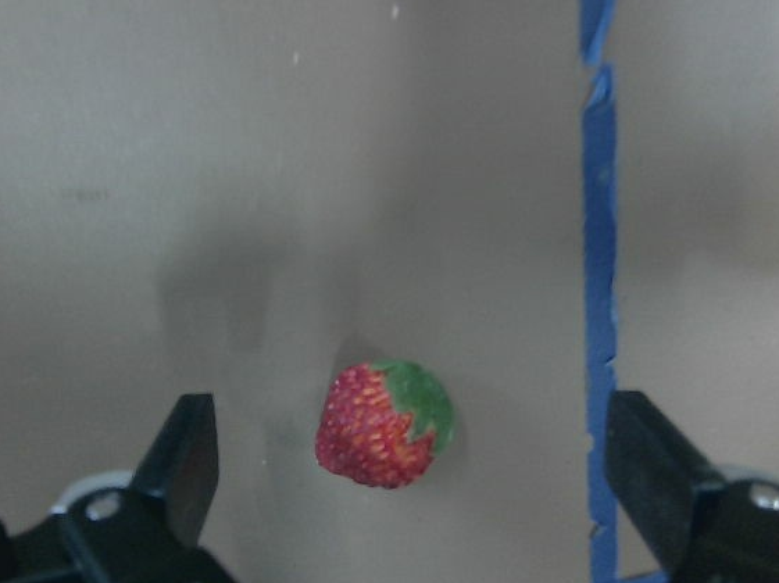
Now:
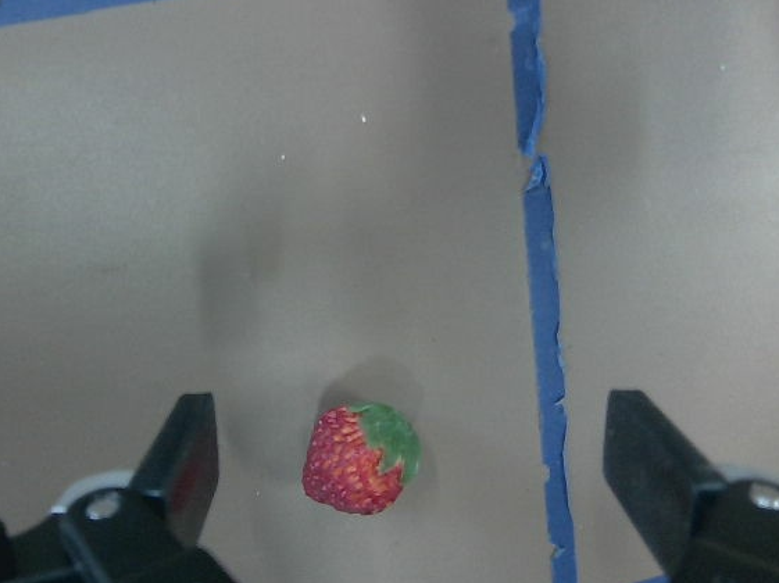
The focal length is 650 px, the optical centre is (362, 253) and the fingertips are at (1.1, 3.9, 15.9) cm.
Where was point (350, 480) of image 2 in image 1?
[373, 449]
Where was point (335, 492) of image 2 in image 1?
[355, 462]
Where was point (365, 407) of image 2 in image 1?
[390, 365]
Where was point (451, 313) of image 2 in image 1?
[491, 257]
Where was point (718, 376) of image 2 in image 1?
out of view
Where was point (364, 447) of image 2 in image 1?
[390, 411]
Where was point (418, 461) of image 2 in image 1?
[452, 428]
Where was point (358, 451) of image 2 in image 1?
[383, 416]
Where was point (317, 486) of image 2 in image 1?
[333, 455]
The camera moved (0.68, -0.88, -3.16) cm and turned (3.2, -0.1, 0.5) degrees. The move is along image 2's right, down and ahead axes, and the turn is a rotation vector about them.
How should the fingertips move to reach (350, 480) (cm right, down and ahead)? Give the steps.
Match in image 1: (373, 449)
Lens distortion: small
With the camera's turn undone = (373, 449) rotated by (-3.2, 0.1, -0.5) degrees = (376, 489)
Shift in x = 376 - 350 = 26 px
Pixels from centre = 376 - 362 = 14 px
Depth = (focal length * move right - pixels from centre * move ahead) / shift = (650 * 0.68 - 14 * (-3.16)) / 26 = (442 - (-44.24)) / 26 = 486.24 / 26 = 18.7 cm
Right of the camera = (x - centre x) * depth / focal length = (350 - 362) * 18.7 / 650 = -0.3 cm
Down from the camera = (y - centre y) * depth / focal length = (480 - 253) * 18.7 / 650 = 6.5 cm
From the fingertips = (right, down, depth) - fingertips = (-0.3, 6.5, 18.7) - (1.1, 3.9, 15.9) = (-1.4, 2.6, 2.8) cm
Would closing now pinch that exact spot? no
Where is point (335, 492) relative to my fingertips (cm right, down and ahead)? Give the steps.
Match in image 1: (355, 462)
Lens distortion: small
With the camera's turn undone = (355, 462) rotated by (-3.2, 0.1, -0.5) degrees = (358, 503)
Shift in x = 358 - 335 = 23 px
Pixels from centre = 358 - 362 = -4 px
Depth = (focal length * move right - pixels from centre * move ahead) / shift = (650 * 0.68 - (-4) * (-3.16)) / 23 = (442 - 12.64) / 23 = 429.36 / 23 = 18.7 cm
Right of the camera = (x - centre x) * depth / focal length = (335 - 362) * 18.7 / 650 = -0.8 cm
Down from the camera = (y - centre y) * depth / focal length = (492 - 253) * 18.7 / 650 = 6.9 cm
From the fingertips = (right, down, depth) - fingertips = (-0.8, 6.9, 18.7) - (1.1, 3.9, 15.9) = (-1.9, 3.0, 2.8) cm
Would closing now pinch that exact spot? no
